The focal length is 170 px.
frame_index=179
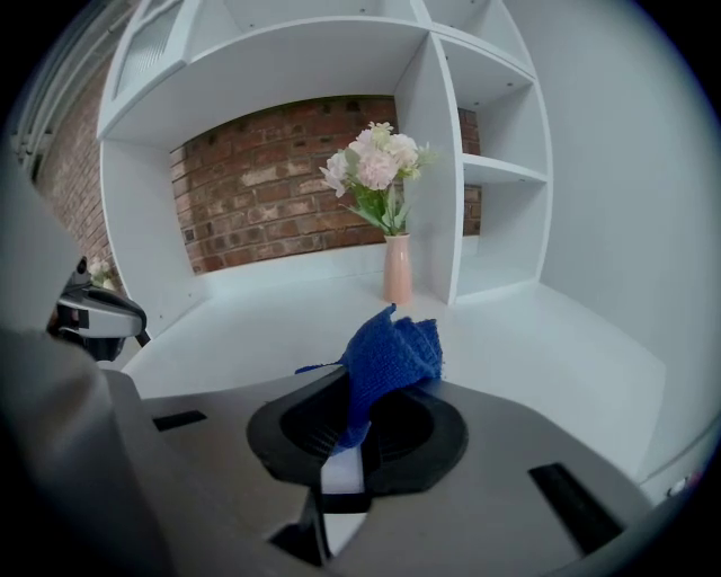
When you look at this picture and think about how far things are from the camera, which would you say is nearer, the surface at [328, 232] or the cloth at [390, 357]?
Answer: The cloth at [390, 357] is in front.
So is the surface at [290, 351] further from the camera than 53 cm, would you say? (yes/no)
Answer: No
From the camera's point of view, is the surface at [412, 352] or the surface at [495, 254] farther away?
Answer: The surface at [495, 254] is deeper.
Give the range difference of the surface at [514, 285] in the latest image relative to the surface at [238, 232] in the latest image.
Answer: Just about -15.8 cm.
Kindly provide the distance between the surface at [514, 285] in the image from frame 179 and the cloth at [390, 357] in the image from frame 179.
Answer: Approximately 41.4 cm.
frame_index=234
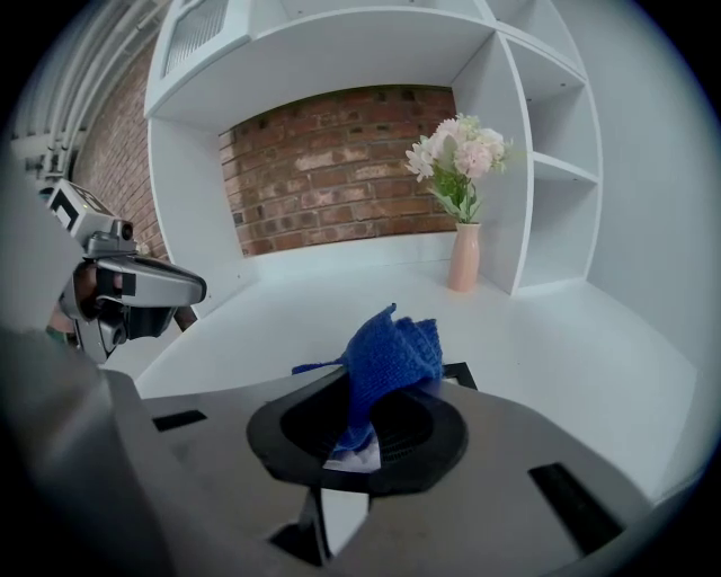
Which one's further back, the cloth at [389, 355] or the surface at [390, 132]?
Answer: The surface at [390, 132], by depth.
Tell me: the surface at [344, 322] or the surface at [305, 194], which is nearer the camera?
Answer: It's the surface at [344, 322].
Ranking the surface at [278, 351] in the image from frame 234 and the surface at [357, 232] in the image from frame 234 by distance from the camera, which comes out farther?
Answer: It's the surface at [357, 232] in the image from frame 234.
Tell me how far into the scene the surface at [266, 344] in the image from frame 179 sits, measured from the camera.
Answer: 25.2 cm from the camera.
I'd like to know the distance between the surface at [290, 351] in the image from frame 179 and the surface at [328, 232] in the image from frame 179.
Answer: My estimate is 38.7 cm.
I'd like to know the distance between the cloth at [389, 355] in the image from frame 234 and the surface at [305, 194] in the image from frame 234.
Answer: Around 55.3 cm.
